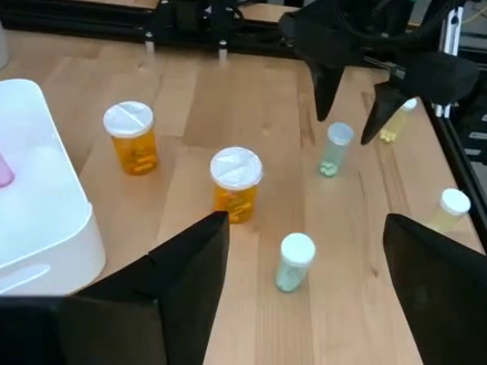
**Question:** Is it untrue that the white cap located at (236,165) is not right of the pale yellow bottle located at (455,204)?
**Answer:** no

**Question:** Were the white cap located at (236,165) swapped with the pale yellow bottle located at (455,204), would the white cap located at (236,165) move toward the left side of the frame?
**Answer:** no

